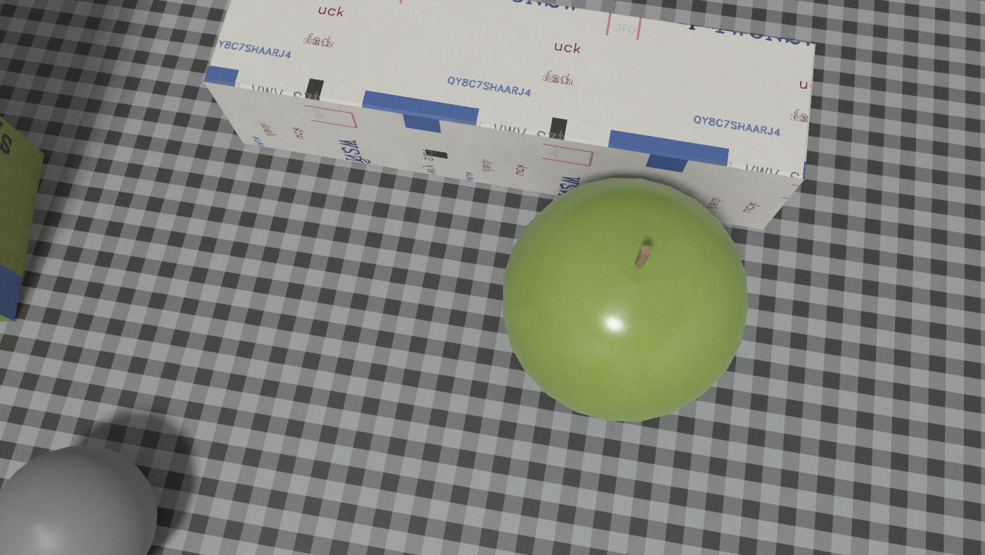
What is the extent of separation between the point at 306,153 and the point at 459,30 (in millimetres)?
73

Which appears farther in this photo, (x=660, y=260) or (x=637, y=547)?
(x=637, y=547)

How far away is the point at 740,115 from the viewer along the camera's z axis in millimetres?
249

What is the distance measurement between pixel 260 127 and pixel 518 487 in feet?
0.474

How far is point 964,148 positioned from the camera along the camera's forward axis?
11.50 inches

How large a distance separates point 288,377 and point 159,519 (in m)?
0.057

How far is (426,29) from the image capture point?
0.851 feet

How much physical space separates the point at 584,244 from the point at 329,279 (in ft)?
0.331

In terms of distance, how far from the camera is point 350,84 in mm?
254

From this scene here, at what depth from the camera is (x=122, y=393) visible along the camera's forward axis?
26.9cm

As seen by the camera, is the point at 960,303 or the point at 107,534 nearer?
the point at 107,534

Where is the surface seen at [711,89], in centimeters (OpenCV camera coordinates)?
(6.6, -5.6, 25.2)

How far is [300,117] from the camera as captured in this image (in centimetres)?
26.7

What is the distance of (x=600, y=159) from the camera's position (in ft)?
0.840

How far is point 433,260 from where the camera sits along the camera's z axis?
11.09 inches

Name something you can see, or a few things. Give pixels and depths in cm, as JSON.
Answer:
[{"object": "ball", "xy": [77, 506], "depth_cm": 21.9}]

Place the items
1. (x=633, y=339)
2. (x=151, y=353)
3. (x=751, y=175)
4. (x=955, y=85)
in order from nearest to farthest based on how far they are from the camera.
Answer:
(x=633, y=339)
(x=751, y=175)
(x=151, y=353)
(x=955, y=85)

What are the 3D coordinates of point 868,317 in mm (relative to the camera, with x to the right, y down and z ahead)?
(123, 13, 274)
